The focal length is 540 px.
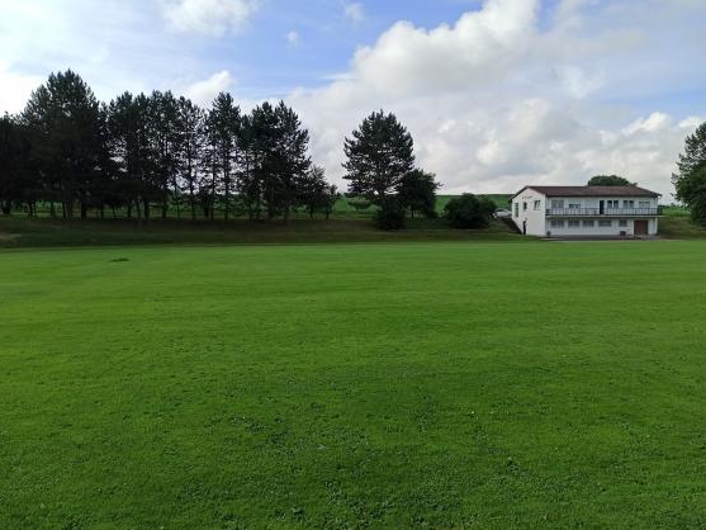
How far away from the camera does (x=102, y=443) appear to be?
565 centimetres

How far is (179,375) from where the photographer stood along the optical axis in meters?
7.97

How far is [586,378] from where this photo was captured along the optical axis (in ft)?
25.1

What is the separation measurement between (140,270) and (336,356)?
19.0 m

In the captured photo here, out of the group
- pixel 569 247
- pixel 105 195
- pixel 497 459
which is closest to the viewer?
pixel 497 459

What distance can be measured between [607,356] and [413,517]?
19.0ft

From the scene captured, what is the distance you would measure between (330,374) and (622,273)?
1780cm

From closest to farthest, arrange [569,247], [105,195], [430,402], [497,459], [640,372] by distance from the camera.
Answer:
[497,459], [430,402], [640,372], [569,247], [105,195]

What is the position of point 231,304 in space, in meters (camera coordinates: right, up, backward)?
(-3.23, -1.06, -14.44)

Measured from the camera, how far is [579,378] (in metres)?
7.64

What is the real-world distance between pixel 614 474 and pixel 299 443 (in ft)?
9.81

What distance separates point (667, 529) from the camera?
4.09 m

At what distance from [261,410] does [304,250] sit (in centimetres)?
3720

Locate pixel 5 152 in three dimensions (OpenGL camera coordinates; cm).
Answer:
(-4202, 1357, -6615)

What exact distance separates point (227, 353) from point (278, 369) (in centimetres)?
148

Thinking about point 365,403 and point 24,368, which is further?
point 24,368

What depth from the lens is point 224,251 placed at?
139 ft

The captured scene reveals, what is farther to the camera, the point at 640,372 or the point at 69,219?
the point at 69,219

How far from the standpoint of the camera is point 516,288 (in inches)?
670

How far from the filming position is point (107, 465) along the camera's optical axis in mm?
5139

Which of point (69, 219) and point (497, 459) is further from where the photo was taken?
point (69, 219)

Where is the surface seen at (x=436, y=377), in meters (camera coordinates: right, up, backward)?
(1.19, -1.60, -7.72)

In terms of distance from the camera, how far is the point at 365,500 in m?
4.56
